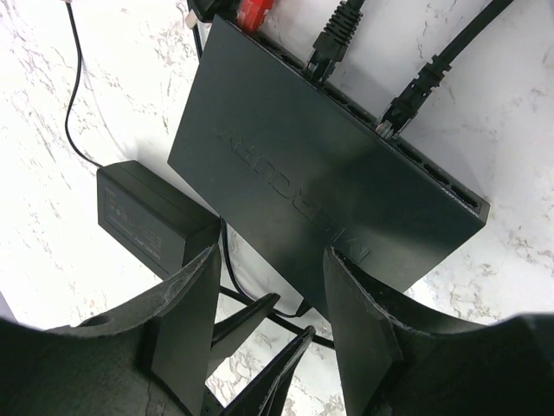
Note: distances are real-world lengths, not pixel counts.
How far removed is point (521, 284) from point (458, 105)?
0.086 m

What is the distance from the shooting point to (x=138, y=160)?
0.291 meters

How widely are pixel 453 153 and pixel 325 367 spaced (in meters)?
0.172

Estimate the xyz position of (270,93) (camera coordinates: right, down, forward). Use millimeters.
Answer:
(-2, -57, 165)

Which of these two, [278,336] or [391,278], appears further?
[278,336]

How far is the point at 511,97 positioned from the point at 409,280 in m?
0.087

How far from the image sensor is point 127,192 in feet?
0.826

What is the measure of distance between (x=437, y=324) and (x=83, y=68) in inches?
13.27

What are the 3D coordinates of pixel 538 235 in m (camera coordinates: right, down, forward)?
(0.112, 0.011, 0.143)

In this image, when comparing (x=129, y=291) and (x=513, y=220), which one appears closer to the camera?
(x=513, y=220)

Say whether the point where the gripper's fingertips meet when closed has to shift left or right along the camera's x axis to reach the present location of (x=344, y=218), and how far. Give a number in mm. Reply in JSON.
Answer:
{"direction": "right", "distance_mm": 36}

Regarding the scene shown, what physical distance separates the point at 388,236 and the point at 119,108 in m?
0.243

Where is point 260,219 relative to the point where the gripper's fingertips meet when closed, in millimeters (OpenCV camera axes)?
(-6, -14, 47)

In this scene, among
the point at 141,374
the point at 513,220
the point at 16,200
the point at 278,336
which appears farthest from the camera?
the point at 16,200

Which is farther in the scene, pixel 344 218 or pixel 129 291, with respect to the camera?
pixel 129 291

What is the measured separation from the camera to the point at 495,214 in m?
0.150

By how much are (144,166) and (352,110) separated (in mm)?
193

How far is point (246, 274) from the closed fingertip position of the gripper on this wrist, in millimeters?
115

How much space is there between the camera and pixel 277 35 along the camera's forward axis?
0.181 meters

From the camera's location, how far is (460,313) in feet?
0.567

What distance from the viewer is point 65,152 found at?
36.5 cm

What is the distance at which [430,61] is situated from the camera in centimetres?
14.5

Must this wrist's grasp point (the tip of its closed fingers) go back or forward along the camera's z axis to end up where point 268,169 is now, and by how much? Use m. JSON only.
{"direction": "forward", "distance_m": 0.032}

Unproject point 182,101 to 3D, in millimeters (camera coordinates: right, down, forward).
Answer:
(-66, -76, 239)

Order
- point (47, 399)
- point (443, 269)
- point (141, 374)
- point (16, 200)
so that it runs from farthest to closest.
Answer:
point (16, 200) → point (443, 269) → point (141, 374) → point (47, 399)

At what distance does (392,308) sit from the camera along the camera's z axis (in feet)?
0.269

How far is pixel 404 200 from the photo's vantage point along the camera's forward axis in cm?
14.5
